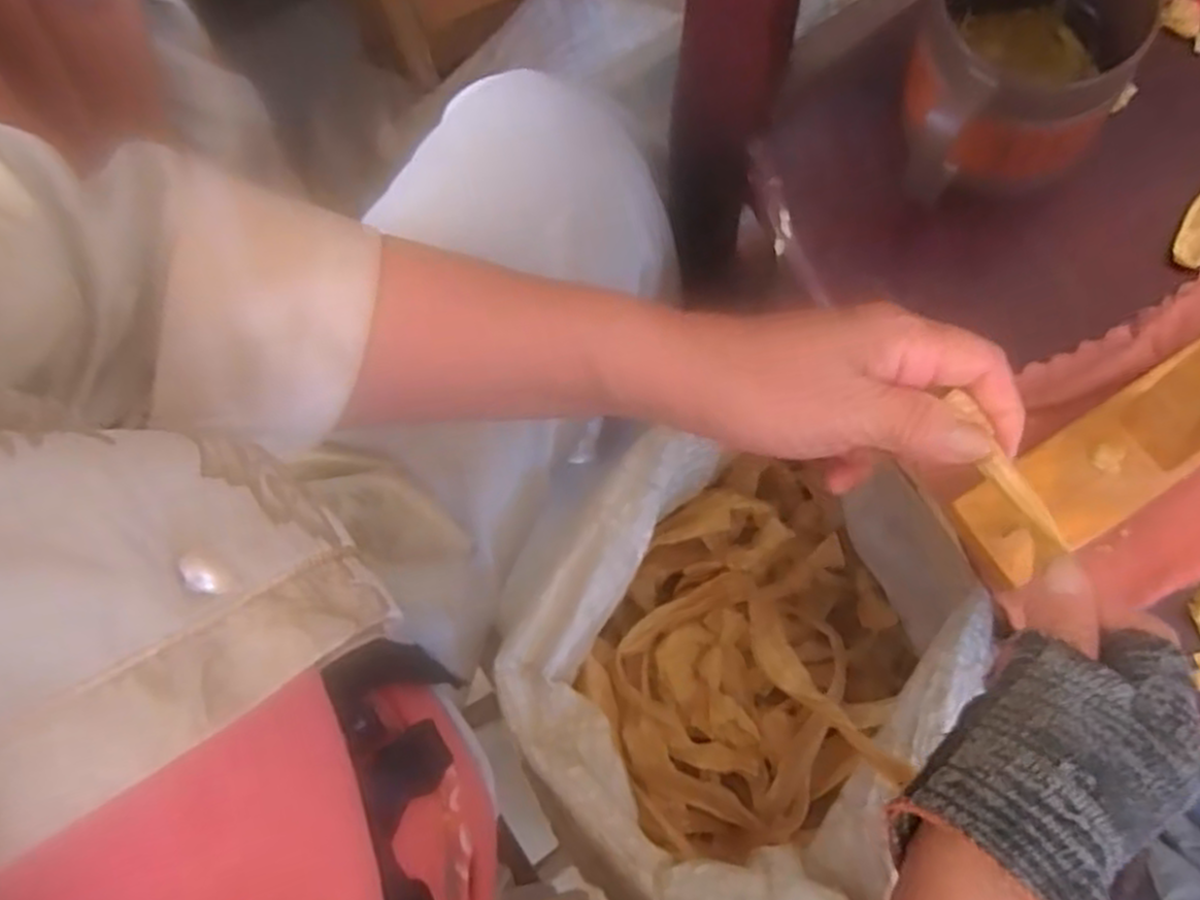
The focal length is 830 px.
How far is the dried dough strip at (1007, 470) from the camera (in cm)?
29.8
